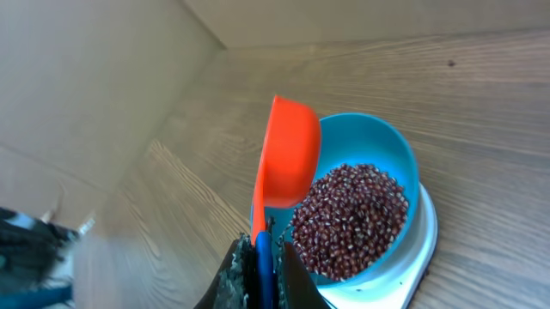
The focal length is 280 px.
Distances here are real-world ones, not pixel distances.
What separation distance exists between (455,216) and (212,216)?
1.248 ft

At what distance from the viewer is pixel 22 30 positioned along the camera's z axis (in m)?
0.706

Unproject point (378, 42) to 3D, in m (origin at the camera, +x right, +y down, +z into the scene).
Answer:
(0.182, -0.191, 0.478)

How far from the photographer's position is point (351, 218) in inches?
10.68

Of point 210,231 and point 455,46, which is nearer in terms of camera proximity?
point 455,46

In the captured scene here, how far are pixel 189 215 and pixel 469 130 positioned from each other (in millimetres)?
485

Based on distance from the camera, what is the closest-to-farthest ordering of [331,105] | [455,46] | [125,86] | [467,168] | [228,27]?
[467,168], [455,46], [331,105], [228,27], [125,86]

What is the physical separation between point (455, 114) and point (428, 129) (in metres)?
0.032

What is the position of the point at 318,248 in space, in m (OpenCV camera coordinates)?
(0.045, 0.095, 0.278)

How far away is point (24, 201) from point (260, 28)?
85.8 cm

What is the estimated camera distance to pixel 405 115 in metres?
0.368

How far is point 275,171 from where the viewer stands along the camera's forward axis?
0.128m

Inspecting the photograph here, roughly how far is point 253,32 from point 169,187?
1.477 feet

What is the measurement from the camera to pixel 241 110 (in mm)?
655

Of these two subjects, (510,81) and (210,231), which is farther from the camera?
(210,231)

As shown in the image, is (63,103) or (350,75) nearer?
(350,75)

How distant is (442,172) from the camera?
301 millimetres

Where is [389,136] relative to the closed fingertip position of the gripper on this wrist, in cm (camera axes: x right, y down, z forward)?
(10.5, -5.0, 15.6)

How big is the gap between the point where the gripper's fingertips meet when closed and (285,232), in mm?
225

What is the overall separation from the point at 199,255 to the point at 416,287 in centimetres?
34.2

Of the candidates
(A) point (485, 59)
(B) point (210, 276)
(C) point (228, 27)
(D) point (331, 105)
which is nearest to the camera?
(A) point (485, 59)

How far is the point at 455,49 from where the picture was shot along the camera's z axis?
37.4 centimetres

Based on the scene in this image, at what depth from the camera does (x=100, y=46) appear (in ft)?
2.623

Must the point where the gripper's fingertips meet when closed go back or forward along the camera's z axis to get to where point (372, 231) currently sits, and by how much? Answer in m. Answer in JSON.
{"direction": "forward", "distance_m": 0.160}

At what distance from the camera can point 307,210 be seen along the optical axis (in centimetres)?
31.5

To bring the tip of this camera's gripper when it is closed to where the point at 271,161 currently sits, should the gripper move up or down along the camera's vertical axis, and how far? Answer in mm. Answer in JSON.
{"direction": "up", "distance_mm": 31}

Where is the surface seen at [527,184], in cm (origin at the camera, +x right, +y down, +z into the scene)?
(23.0, 2.8, 25.0)
